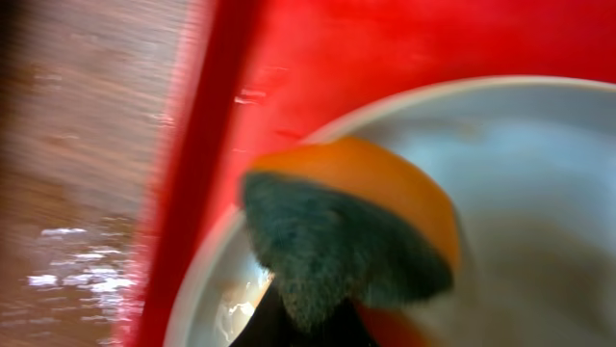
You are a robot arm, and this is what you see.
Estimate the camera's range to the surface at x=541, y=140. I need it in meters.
0.093m
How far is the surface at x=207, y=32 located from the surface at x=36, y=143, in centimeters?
7.7cm
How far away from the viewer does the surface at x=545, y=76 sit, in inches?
3.7in
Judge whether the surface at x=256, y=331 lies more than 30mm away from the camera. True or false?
true
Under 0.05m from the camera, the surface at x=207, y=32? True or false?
false
